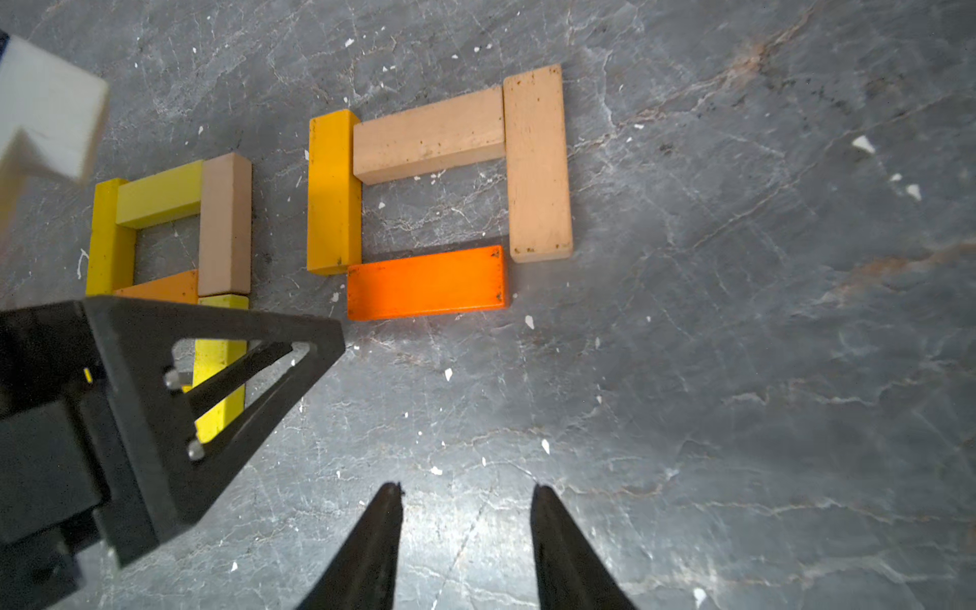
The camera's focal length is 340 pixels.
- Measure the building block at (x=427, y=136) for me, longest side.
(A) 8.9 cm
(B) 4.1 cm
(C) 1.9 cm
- (A) 8.9 cm
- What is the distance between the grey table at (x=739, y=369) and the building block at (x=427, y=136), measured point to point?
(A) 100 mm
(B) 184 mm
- (B) 184 mm
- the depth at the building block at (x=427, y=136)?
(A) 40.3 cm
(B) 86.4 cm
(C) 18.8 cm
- (C) 18.8 cm
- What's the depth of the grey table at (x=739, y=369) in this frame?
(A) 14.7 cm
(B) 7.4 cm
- (A) 14.7 cm
